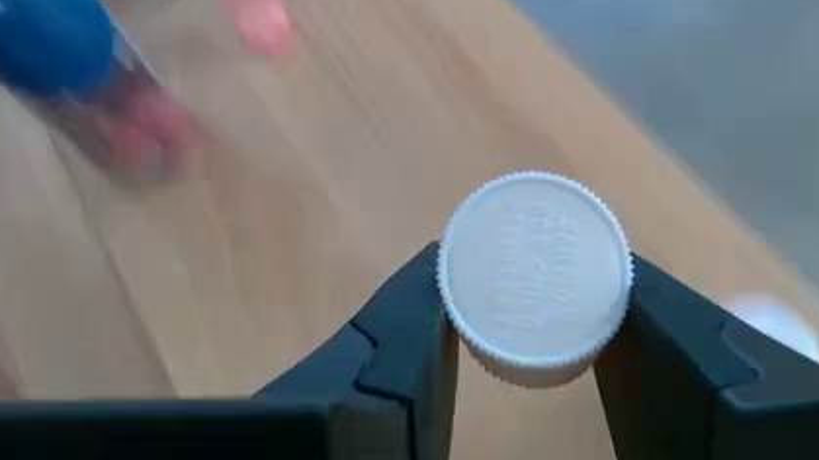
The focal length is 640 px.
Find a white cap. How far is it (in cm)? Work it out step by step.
Location: (534, 275)
Opposite edges: (462, 204), (603, 345)
Apparent size = sqrt((603 - 462)^2 + (345 - 204)^2) = 199 px
Actual size: about 2.6 cm
Depth = focal length * actual size / apparent size = 640 * 2.6 / 199 = 8.4 cm
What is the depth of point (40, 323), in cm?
37.5
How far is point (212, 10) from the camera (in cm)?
29.1
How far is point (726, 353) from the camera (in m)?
0.067
